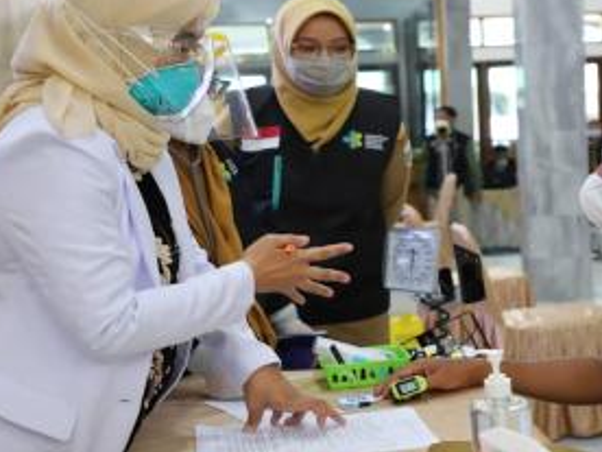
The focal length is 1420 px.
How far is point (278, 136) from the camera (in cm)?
286.9
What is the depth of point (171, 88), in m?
1.99
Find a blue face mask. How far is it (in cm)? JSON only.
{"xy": [166, 88], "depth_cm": 197.8}
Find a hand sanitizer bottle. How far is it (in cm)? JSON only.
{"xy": [498, 405], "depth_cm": 169.9}
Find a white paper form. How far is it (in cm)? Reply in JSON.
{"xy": [312, 439], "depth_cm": 192.8}
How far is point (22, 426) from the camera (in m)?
1.81
